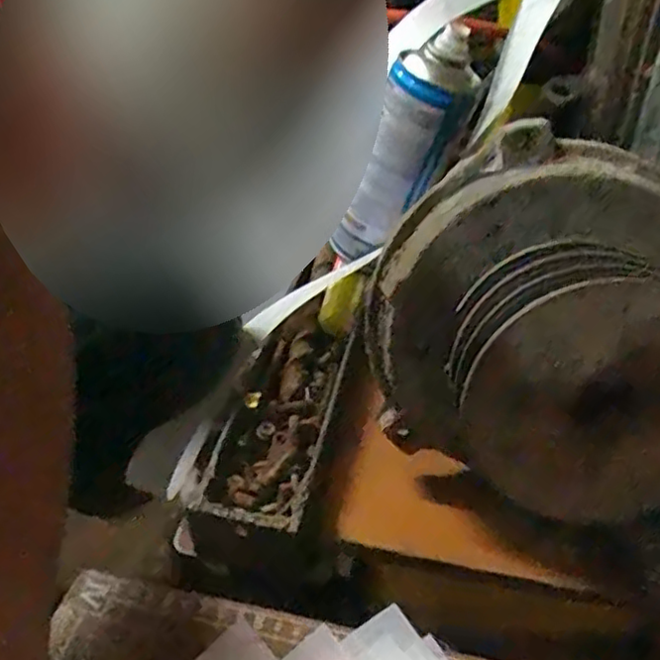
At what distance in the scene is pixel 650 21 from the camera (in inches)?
18.63

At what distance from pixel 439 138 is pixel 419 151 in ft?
0.054

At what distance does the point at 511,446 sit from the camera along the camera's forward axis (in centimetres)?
33.7

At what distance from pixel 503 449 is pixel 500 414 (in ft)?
0.086

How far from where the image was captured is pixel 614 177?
0.326 meters

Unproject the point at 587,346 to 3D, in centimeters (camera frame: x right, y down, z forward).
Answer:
(10.5, 0.7, 27.2)

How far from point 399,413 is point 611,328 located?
15.6 centimetres

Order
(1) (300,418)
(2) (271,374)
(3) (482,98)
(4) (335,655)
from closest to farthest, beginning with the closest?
1. (4) (335,655)
2. (1) (300,418)
3. (2) (271,374)
4. (3) (482,98)

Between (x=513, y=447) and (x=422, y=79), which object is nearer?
(x=513, y=447)

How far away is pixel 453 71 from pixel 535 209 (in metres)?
0.171

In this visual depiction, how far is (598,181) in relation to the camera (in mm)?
325

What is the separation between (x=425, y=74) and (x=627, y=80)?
17.2 cm

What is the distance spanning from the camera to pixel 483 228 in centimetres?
32.3

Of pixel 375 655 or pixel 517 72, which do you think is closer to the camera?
pixel 375 655

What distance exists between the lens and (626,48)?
503 mm

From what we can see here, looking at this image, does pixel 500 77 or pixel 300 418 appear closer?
pixel 300 418

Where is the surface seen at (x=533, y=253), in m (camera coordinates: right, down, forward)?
(0.095, -0.036, 0.309)

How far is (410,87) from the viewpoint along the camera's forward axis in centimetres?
44.9

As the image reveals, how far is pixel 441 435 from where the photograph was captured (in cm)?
38.0

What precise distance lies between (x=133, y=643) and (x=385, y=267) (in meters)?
0.236

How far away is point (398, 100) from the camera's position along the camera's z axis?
1.497 ft

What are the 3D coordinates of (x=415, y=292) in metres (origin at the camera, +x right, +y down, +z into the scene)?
(0.044, -0.019, 0.338)

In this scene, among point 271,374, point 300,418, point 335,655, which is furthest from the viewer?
point 271,374
